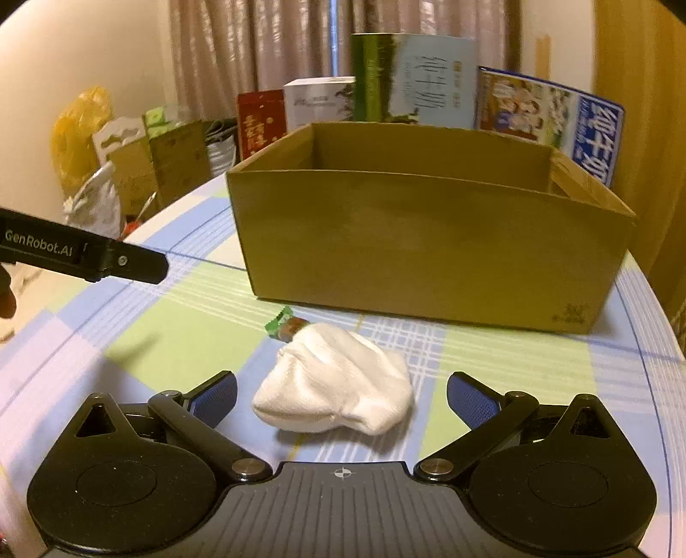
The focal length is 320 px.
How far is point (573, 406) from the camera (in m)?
0.069
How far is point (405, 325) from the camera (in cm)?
27.9
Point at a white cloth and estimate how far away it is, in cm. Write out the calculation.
Pixel: (329, 378)
Opposite edges: (275, 366), (406, 411)
Size in the image = √((406 - 275)² + (411 - 366)²) = 139 px
Actual size ≈ 8.3 cm
Depth = focal length × actual size / size in the image = 320 × 8.3 / 139 = 19.1 cm
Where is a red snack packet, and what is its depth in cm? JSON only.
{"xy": [260, 109], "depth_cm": 54.4}
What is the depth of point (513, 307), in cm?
24.7
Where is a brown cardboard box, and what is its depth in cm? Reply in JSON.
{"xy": [463, 225], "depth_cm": 21.2}
